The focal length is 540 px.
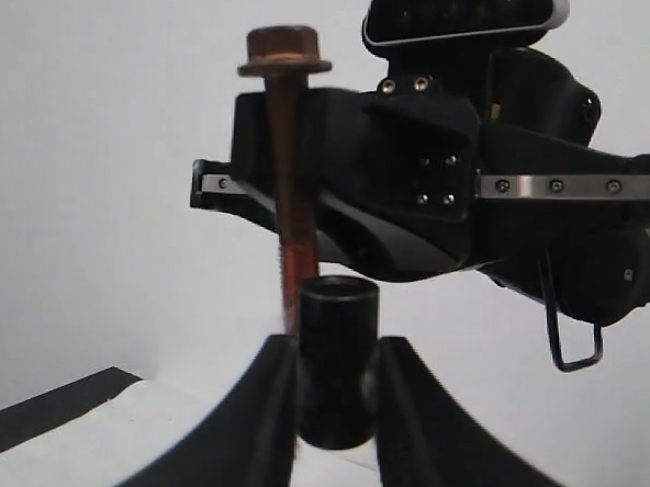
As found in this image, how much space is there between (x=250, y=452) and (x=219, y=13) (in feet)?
2.278

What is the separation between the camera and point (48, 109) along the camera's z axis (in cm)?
81.7

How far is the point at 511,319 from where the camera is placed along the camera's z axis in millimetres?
663

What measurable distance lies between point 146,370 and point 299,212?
809 millimetres

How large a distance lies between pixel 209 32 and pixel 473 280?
459 mm

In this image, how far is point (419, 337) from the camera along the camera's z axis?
2.309ft

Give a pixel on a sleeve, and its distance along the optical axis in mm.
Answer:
(337, 358), 105 mm

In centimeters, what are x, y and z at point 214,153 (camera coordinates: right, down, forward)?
(-15.0, -12.4, 73.5)

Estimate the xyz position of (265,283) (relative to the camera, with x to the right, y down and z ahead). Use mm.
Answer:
(-84, 56, 761)

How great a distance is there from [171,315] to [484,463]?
31.32 inches

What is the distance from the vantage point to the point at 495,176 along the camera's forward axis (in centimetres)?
16.8

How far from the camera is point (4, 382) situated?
3.105ft

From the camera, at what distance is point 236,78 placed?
693 mm

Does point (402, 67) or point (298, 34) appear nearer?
point (298, 34)

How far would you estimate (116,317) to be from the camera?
85.5 centimetres

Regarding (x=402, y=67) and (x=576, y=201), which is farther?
(x=402, y=67)

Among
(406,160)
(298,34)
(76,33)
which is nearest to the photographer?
(298,34)

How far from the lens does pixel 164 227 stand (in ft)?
2.606
